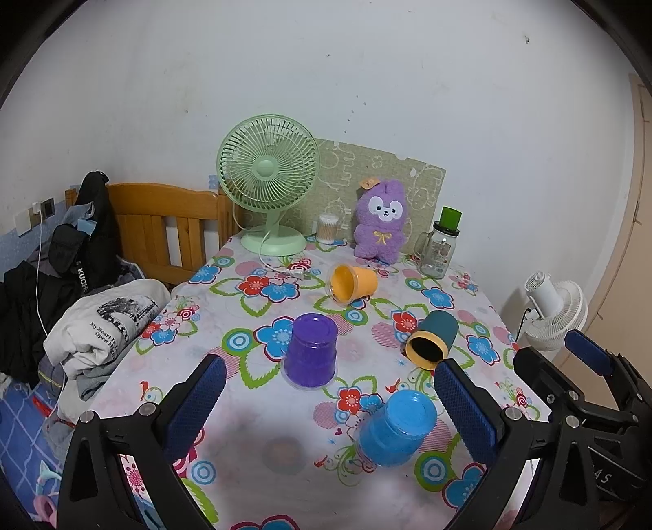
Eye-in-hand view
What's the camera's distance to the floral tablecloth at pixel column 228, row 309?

I'd say 0.407m.

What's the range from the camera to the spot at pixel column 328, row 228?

Looks like 0.687m.

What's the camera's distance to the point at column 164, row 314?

It's about 0.358m away.

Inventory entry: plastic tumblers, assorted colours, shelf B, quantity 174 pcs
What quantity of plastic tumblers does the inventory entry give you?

The entry lists 174 pcs of plastic tumblers.

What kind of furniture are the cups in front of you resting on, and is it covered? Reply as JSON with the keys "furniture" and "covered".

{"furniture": "table", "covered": true}

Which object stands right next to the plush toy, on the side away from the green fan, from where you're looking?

A clear jar with a green top

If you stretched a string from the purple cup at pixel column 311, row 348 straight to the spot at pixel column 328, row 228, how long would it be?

I'd say 0.474m.

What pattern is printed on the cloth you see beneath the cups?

Colourful flowers and leaves

